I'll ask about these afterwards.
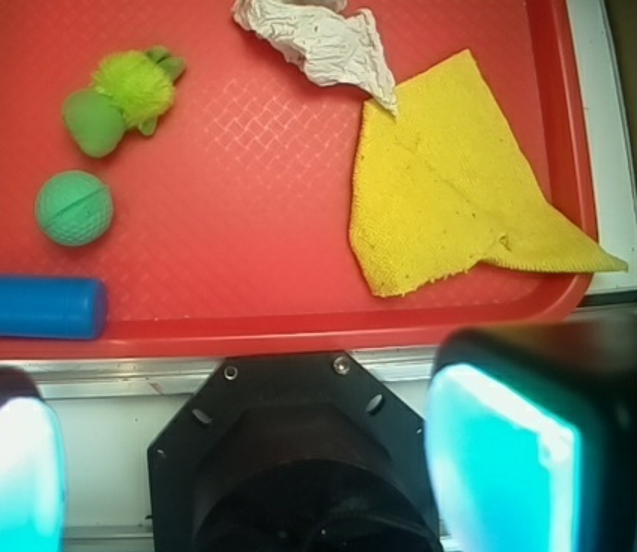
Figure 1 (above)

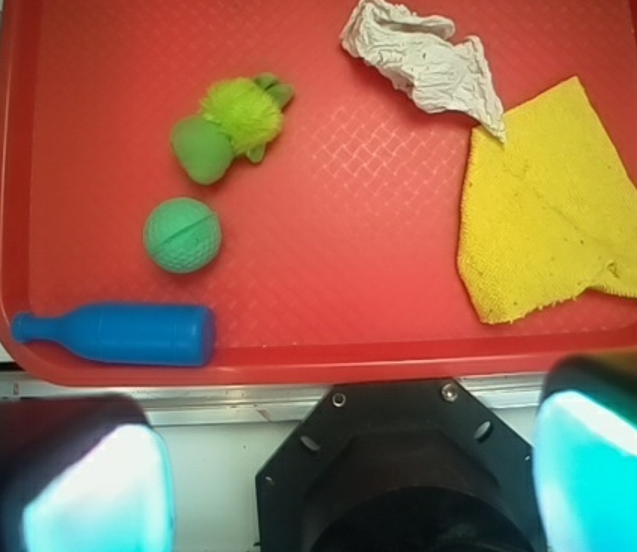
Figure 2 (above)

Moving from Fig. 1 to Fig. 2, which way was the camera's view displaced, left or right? left
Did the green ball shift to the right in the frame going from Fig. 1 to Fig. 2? yes
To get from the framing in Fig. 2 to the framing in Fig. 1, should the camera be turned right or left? right
